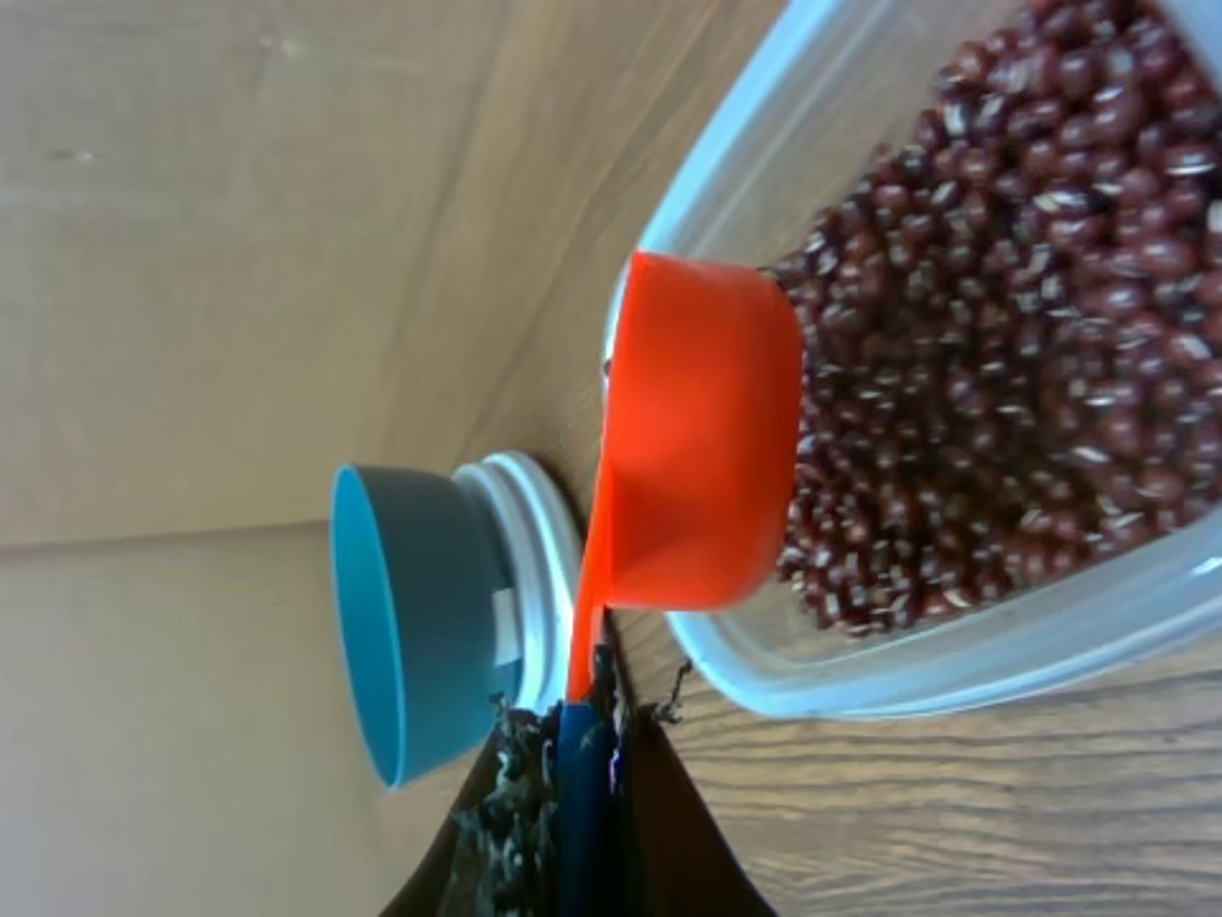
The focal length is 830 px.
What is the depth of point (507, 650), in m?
0.392
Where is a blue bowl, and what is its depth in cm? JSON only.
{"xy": [418, 561], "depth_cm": 37.0}
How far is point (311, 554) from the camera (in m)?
1.189
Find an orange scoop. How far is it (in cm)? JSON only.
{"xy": [696, 472], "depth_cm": 11.2}
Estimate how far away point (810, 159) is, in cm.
17.1
